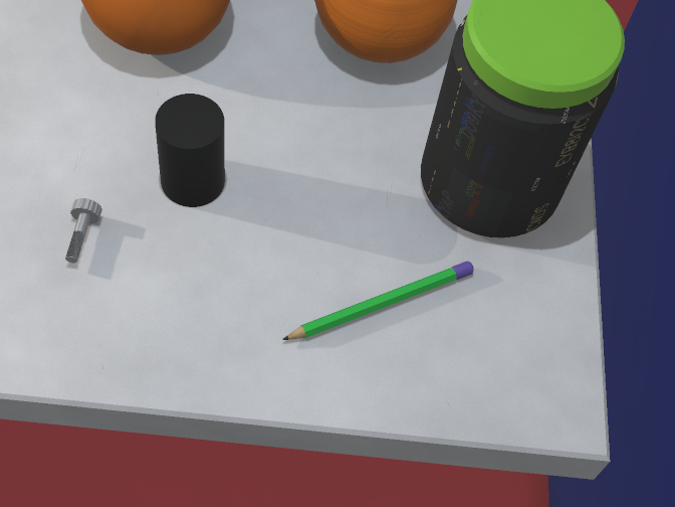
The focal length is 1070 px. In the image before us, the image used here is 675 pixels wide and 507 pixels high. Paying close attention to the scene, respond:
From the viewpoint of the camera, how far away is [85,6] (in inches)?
22.03

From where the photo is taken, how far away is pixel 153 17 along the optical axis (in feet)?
1.78

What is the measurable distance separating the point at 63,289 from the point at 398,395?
6.62 inches

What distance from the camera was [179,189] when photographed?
533mm

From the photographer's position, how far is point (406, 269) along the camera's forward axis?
1.767 feet

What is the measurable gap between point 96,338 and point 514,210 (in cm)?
21.0

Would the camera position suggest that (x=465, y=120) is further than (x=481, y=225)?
No

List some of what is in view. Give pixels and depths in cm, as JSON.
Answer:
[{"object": "jar", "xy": [518, 110], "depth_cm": 46.3}, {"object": "pencil", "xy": [382, 301], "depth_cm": 52.0}, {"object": "cylinder", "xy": [191, 149], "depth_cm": 50.3}, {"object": "bolt", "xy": [83, 218], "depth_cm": 52.5}]

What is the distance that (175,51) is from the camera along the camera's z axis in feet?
1.88

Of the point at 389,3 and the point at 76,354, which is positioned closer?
the point at 76,354

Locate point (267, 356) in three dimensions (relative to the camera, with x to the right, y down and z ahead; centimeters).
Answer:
(-3.3, 4.9, 50.8)

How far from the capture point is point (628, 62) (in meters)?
1.29

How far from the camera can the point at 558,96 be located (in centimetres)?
45.2

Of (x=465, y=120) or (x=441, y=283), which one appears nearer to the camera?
(x=465, y=120)

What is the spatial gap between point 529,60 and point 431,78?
0.496ft

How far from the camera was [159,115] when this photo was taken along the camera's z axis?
51.1 centimetres

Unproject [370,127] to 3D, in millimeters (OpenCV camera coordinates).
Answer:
(18, -68, 581)

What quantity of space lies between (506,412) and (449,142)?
0.13m
